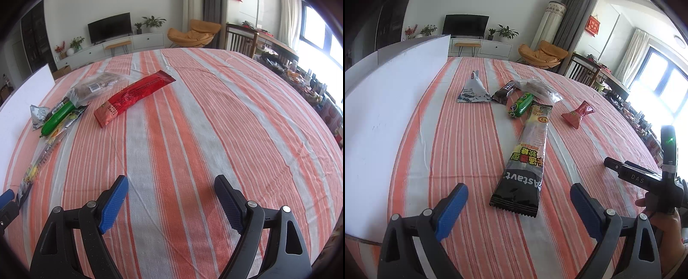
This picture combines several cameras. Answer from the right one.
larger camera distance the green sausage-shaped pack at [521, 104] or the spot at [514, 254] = green sausage-shaped pack at [521, 104]
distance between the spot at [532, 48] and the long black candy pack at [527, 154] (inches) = 110.9
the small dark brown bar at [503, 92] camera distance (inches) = 8.7
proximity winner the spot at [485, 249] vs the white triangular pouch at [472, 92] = spot at [485, 249]
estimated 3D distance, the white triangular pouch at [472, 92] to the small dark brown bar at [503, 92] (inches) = 2.2
